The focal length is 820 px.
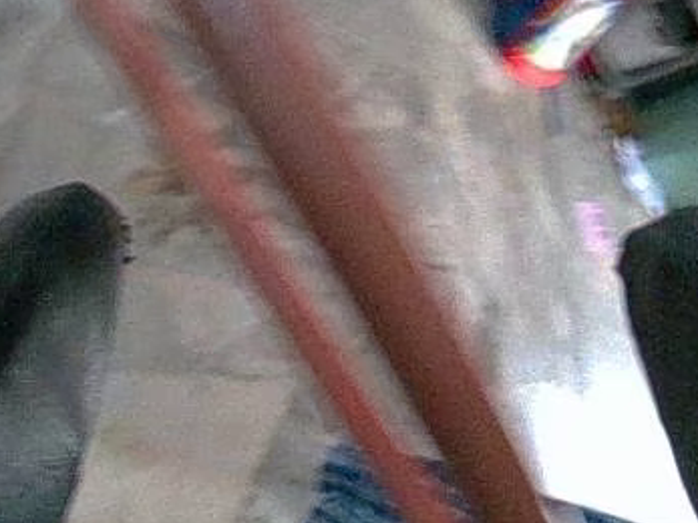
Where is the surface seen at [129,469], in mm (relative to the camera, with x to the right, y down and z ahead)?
(-251, 237, 934)

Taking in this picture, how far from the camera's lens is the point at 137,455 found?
947 millimetres

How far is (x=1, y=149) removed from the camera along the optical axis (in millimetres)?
892

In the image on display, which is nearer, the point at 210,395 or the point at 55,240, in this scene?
the point at 55,240

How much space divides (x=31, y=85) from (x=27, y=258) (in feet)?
3.116

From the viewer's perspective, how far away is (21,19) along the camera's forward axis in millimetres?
941

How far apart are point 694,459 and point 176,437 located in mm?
958

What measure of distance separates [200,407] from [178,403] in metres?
0.036

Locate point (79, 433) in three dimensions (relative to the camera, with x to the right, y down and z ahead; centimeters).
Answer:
(-2.9, 1.8, 8.6)

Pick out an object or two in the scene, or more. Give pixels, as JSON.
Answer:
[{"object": "bar", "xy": [268, 125]}]

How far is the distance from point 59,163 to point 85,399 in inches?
36.26

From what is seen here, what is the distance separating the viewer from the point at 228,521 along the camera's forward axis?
102.7 centimetres

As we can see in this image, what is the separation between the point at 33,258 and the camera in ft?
0.252

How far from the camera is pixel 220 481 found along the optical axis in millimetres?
1032

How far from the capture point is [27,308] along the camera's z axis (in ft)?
0.234

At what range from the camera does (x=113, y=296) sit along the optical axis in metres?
0.099
